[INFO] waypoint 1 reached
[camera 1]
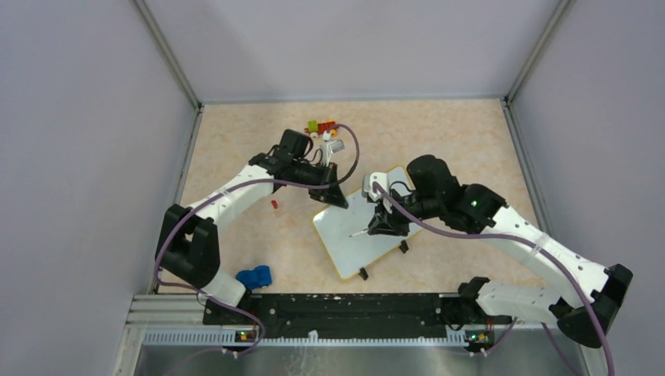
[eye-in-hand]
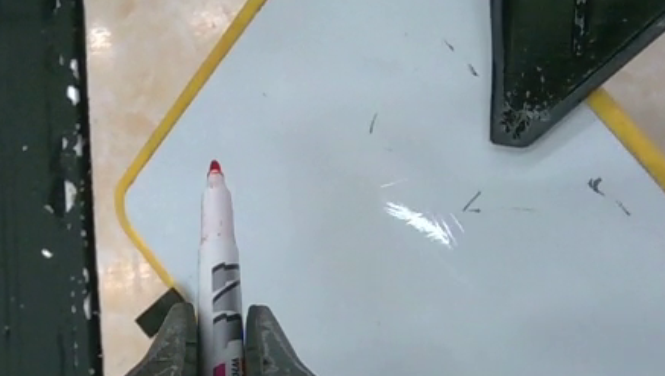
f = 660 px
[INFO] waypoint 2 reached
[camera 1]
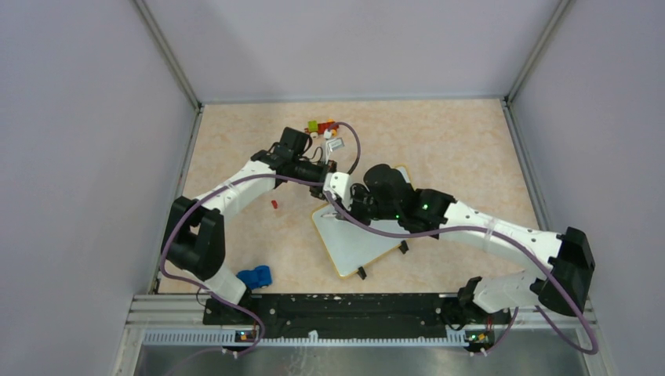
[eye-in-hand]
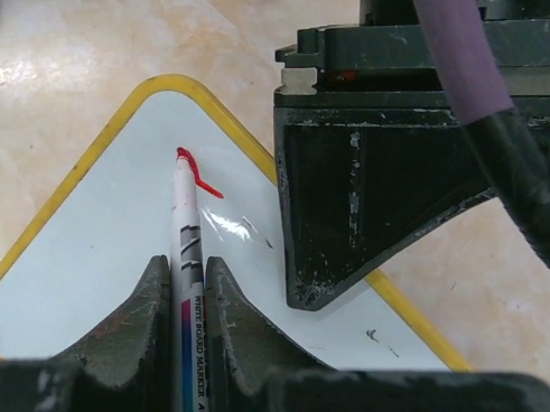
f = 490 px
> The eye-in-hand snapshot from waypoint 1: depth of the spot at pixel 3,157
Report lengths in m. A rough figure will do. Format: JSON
{"result_m": 0.37}
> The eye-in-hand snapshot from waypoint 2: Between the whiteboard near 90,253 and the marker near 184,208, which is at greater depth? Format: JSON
{"result": "whiteboard"}
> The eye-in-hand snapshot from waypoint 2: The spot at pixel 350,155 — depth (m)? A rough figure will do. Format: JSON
{"result_m": 0.15}
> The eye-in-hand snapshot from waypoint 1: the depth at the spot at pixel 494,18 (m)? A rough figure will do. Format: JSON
{"result_m": 0.20}
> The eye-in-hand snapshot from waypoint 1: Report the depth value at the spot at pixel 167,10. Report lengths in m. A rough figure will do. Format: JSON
{"result_m": 0.39}
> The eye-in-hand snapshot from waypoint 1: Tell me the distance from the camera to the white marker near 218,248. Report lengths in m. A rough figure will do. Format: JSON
{"result_m": 0.15}
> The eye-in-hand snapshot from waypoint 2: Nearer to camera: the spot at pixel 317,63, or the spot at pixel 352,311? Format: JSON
{"result": "spot at pixel 317,63"}
